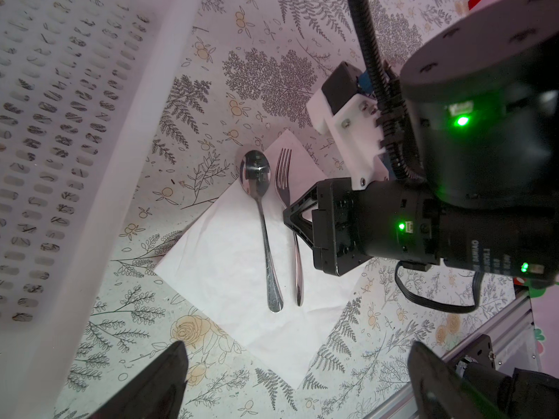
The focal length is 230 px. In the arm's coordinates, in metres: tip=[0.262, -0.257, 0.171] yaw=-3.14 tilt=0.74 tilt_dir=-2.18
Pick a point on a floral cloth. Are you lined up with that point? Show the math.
Floral cloth: at (263, 72)
Spot straight below the gripper: (221, 293)
Offset right in the image ≈ 0.037 m
Offset up in the image ≈ 0.230 m
Image right, in the arm's axes = (cos(yaw), sin(yaw)) = (cos(-3.14), sin(-3.14)) = (-1.000, -0.002)
Image up, in the arm's axes = (-sin(yaw), cos(yaw)) = (0.002, -1.000)
Move = offset right · image right + offset up · image up = 0.037 · (-1.000, -0.002) + 0.230 · (0.002, -1.000) = (-0.037, -0.230) m
Goal = tip + move = (0.262, -0.257) + (-0.037, -0.230) = (0.225, -0.487) m
Length of the move = √((-0.037)² + (-0.230)²) = 0.233 m
Lined up (within 0.02 m)? 0.233 ≥ 0.02, so no
